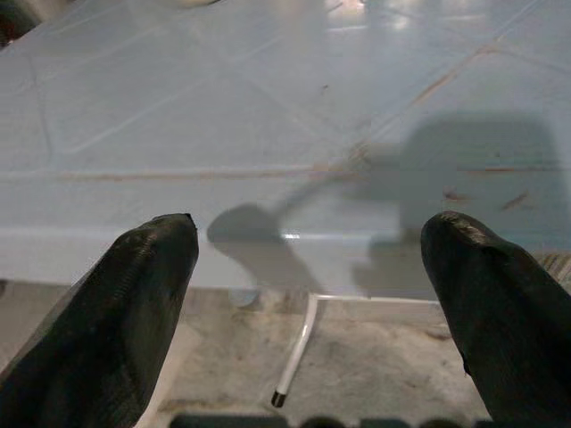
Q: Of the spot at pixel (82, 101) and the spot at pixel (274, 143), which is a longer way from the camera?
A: the spot at pixel (82, 101)
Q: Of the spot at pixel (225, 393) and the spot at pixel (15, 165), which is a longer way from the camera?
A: the spot at pixel (225, 393)
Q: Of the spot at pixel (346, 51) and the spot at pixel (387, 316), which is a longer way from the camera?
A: the spot at pixel (387, 316)
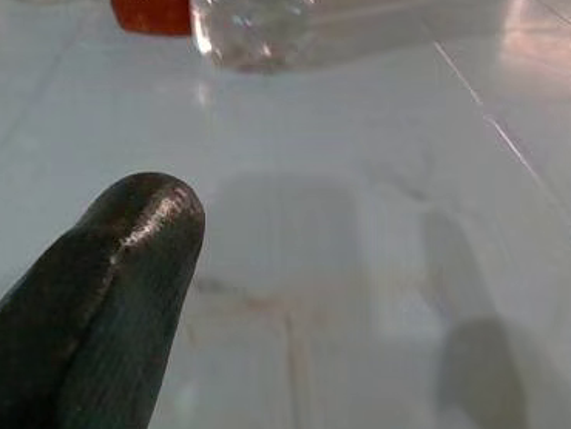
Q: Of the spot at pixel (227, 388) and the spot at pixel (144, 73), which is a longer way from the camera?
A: the spot at pixel (144, 73)
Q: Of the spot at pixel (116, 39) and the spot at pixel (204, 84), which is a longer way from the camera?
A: the spot at pixel (116, 39)
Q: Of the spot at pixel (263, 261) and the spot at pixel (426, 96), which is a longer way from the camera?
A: the spot at pixel (426, 96)
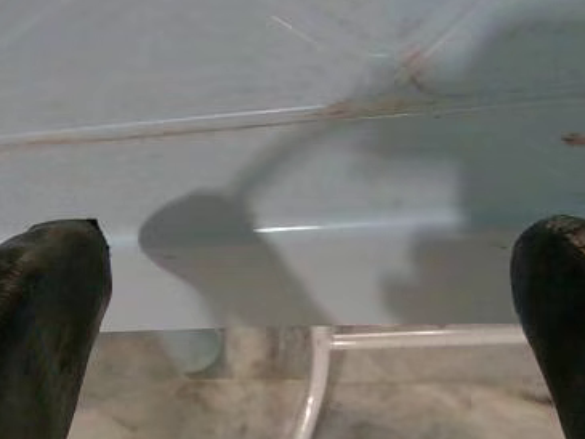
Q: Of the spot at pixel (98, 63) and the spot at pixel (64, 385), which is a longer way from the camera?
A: the spot at pixel (98, 63)
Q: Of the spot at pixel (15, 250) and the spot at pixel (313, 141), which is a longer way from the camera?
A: the spot at pixel (313, 141)
